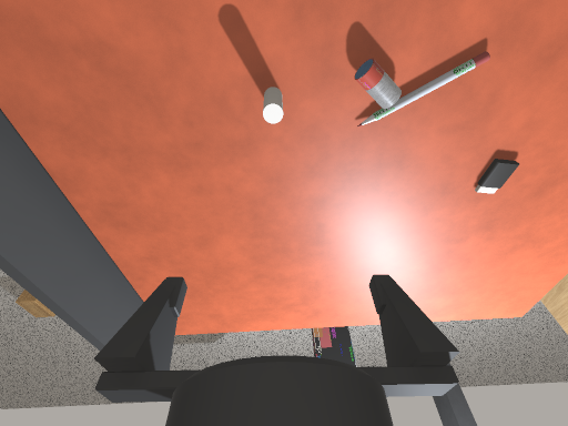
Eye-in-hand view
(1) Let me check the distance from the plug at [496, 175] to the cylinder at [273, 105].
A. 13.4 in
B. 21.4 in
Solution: A
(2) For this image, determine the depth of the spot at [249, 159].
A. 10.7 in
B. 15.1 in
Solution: B
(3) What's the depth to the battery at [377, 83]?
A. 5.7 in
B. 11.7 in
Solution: B
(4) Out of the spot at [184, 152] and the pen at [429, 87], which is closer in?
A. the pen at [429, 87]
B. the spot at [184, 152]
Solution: A
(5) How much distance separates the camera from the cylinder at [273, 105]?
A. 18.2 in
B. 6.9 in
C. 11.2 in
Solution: C
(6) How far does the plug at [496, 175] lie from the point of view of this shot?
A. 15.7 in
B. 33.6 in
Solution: A
